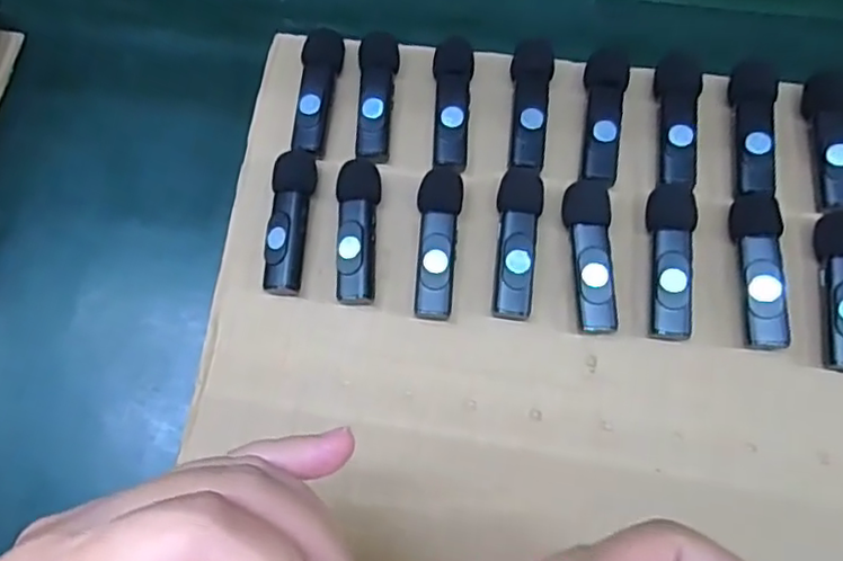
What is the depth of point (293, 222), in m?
0.297
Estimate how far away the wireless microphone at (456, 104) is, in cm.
32.0
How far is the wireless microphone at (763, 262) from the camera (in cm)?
28.2
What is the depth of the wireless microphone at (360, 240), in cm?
30.2
